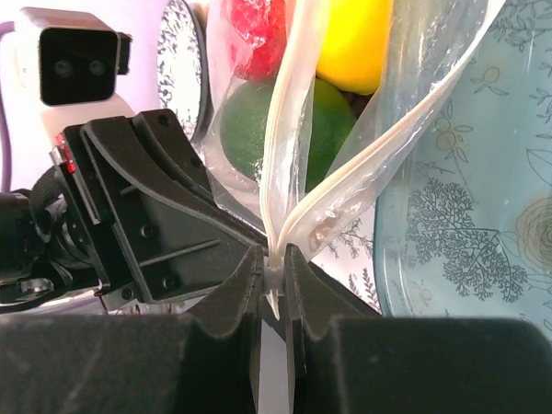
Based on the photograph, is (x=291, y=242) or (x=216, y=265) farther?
(x=216, y=265)

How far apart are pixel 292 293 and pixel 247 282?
13 millimetres

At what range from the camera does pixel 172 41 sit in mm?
582

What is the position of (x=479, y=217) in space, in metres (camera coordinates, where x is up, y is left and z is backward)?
(-0.006, -0.115, -0.202)

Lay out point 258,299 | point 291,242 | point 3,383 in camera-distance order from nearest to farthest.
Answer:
1. point 3,383
2. point 258,299
3. point 291,242

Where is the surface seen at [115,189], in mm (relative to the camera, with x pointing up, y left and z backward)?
(9, 81, -183)

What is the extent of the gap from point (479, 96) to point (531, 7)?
1.71 inches

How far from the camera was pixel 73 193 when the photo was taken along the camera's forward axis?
0.187 meters

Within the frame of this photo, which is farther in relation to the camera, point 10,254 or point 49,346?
point 10,254

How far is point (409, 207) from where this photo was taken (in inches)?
9.55

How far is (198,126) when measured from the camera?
1.695 ft

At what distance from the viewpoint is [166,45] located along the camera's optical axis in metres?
0.598

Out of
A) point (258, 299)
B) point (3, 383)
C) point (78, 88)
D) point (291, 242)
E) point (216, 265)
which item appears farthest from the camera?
point (78, 88)

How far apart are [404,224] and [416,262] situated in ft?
0.090

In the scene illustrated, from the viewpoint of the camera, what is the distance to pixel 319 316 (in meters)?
0.077

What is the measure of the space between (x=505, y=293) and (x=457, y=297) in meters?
0.030

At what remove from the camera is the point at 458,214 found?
21.3 centimetres

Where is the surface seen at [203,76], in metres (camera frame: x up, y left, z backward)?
(0.175, 0.097, -0.487)

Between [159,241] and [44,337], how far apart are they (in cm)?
16.2

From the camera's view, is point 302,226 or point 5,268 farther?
point 5,268

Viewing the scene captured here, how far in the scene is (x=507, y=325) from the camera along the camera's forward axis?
0.111 ft

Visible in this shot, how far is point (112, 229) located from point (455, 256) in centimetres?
19.9

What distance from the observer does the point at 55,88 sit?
0.191 metres
